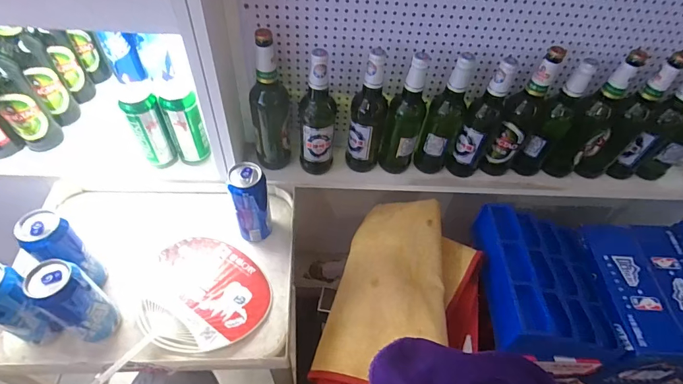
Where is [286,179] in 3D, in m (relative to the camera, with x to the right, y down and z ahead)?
(-0.115, -0.027, 0.811)

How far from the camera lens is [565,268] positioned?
30.97 inches

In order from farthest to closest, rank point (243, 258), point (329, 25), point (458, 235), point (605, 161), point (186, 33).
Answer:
point (458, 235) > point (605, 161) > point (243, 258) > point (329, 25) > point (186, 33)

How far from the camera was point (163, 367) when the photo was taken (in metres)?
0.606

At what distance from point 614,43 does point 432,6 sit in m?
0.349

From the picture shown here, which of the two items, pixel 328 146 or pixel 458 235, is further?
pixel 458 235

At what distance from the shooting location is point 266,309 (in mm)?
672

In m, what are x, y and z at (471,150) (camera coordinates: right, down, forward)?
(0.260, -0.082, 0.776)

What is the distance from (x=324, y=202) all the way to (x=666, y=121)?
794 millimetres

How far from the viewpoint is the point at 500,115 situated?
738 mm

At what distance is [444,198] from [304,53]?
0.584m

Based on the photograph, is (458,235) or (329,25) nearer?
(329,25)

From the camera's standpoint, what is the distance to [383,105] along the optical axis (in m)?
0.715

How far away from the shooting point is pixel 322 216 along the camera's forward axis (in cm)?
112.7

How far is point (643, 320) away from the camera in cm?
73.0

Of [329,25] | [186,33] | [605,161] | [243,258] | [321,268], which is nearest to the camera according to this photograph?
[186,33]

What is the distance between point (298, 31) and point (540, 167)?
22.93 inches

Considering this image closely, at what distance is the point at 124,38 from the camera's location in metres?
0.852

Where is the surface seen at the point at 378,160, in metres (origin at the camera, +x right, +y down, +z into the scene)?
(0.078, -0.068, 0.831)

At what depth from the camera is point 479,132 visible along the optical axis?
75.1cm

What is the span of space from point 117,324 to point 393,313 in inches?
18.38

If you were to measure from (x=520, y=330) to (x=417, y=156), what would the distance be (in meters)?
0.381
